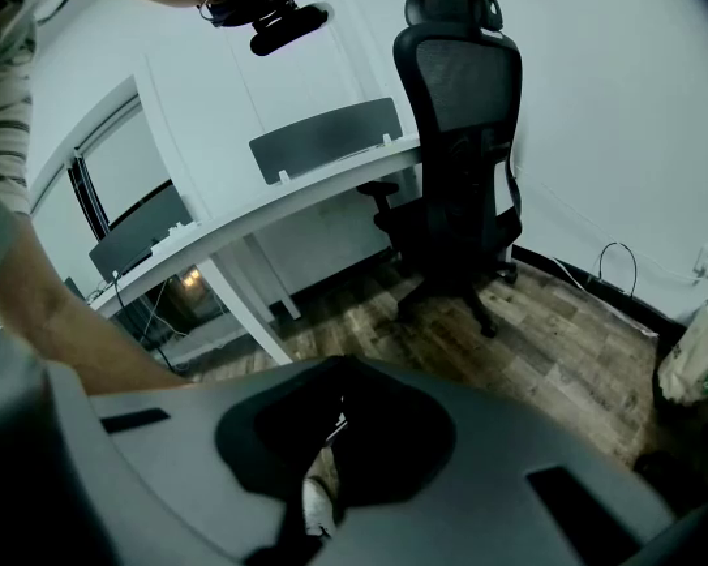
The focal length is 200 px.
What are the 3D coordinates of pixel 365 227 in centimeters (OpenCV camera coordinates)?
(8.0, -36.8, 127.3)

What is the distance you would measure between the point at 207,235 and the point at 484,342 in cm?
102.0

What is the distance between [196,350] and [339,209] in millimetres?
1456

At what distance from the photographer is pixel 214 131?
2.292 feet

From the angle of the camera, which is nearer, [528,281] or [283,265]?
[528,281]

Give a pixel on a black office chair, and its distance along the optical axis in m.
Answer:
(453, 127), 0.391 m

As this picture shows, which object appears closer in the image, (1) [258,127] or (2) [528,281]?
(1) [258,127]

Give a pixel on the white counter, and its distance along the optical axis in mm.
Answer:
(271, 213), 434 mm

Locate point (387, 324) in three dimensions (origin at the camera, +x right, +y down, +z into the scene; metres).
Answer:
(0.173, 0.211, 0.999)

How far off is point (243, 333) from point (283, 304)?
1.244 feet

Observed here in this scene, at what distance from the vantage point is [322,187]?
0.44m

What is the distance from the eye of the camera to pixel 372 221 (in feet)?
4.16

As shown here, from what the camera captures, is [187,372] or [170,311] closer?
[187,372]

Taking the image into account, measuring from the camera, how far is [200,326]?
140.9 cm

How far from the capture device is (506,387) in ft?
1.86

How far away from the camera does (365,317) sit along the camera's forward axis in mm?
1084

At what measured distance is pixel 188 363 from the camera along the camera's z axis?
46.52 inches

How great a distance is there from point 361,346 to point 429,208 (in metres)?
0.69

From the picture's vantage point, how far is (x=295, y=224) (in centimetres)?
109.6
